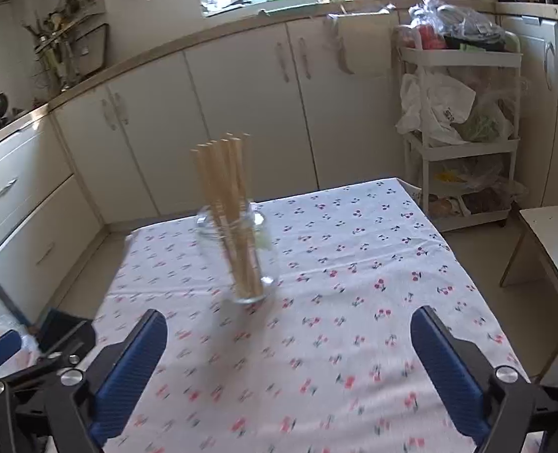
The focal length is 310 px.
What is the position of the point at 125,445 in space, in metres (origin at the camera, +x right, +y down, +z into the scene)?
(-0.161, 0.224, 0.231)

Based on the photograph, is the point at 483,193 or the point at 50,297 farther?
the point at 50,297

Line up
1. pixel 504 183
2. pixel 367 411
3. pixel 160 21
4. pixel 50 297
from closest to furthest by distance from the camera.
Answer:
pixel 367 411
pixel 504 183
pixel 50 297
pixel 160 21

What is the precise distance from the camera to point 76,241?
4.119 feet

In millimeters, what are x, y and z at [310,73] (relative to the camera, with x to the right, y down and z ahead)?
(100, -509, 946)

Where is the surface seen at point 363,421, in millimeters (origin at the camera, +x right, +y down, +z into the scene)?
(72, 169, 224)

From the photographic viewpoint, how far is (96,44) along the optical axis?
1.285 metres

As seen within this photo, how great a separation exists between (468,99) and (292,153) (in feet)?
2.163

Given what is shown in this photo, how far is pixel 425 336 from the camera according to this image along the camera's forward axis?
0.323ft

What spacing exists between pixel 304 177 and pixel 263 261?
86.4 cm

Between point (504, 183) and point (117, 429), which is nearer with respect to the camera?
point (117, 429)

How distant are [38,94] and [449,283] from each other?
216.6 cm

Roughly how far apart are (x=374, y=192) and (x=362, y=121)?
2.004 feet

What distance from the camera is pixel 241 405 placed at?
265 mm

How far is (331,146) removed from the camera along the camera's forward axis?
1095 millimetres

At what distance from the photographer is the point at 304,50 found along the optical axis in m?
0.898

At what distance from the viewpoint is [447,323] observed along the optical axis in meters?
0.279

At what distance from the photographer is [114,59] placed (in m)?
1.393

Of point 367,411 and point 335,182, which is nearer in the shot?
point 367,411

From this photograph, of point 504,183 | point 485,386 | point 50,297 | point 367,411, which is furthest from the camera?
point 50,297

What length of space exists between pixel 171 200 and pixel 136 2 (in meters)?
1.132

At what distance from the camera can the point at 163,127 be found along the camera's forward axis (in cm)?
111.9

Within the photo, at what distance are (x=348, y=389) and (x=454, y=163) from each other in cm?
89.6
